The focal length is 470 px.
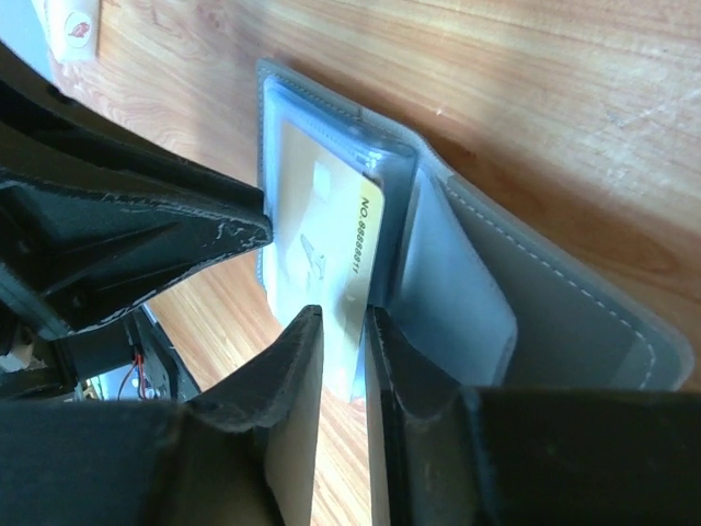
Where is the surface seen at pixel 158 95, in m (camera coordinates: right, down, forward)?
(-0.115, -0.100, 0.276)

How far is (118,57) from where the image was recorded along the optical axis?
31.5 cm

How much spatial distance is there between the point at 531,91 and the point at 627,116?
0.068 feet

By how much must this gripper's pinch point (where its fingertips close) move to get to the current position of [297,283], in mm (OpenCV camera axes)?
(-11, -10, 25)

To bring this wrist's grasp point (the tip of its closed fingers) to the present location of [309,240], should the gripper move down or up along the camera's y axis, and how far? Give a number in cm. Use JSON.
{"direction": "up", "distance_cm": 2.5}

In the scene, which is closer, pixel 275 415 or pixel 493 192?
pixel 275 415

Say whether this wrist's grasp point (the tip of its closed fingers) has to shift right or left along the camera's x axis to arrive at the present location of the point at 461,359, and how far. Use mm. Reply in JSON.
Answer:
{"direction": "right", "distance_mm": 37}

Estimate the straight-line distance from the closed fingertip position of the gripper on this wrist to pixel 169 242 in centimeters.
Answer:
6.5

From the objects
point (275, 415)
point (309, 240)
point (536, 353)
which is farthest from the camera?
point (309, 240)

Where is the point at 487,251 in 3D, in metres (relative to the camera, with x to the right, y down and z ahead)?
(0.033, -0.003, 0.113)

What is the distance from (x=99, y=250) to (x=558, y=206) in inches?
5.58

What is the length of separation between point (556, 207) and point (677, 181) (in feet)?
0.08

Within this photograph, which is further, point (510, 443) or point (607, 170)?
point (607, 170)

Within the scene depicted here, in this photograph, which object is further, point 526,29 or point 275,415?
point 526,29

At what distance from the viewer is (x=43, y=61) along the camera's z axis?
1.732ft

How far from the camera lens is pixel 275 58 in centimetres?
17.3

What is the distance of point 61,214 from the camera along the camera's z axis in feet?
0.47

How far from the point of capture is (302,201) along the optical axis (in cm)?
15.5

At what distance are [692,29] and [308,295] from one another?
0.417ft

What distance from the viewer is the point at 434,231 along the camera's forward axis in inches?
4.79

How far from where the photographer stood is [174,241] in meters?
0.17

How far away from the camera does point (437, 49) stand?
0.12m

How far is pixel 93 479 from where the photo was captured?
0.03 meters

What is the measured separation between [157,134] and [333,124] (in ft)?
0.67

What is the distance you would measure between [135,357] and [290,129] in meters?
0.38

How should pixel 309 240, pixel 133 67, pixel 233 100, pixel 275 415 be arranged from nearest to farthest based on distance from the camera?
1. pixel 275 415
2. pixel 309 240
3. pixel 233 100
4. pixel 133 67

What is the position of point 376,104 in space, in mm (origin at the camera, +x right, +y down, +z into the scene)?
(8, -47, 138)
